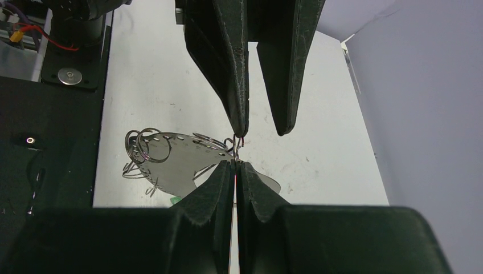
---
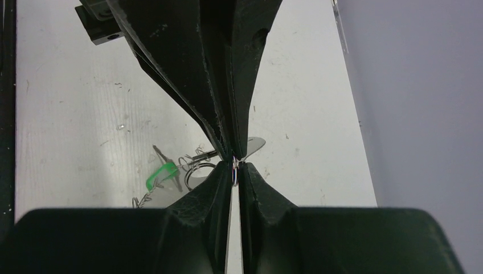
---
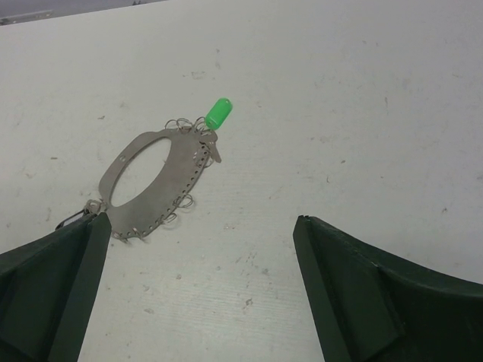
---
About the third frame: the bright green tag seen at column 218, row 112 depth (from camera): 44 centimetres
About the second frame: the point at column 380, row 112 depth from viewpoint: 67 centimetres
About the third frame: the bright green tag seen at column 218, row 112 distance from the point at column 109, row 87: 21 centimetres
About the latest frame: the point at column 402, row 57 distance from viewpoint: 44 centimetres
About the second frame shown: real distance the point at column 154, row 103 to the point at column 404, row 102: 60 centimetres
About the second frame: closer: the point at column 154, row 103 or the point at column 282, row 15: The point at column 154, row 103
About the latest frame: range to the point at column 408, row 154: 37 centimetres
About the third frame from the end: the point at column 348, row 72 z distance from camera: 82 centimetres
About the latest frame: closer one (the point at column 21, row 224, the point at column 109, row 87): The point at column 21, row 224
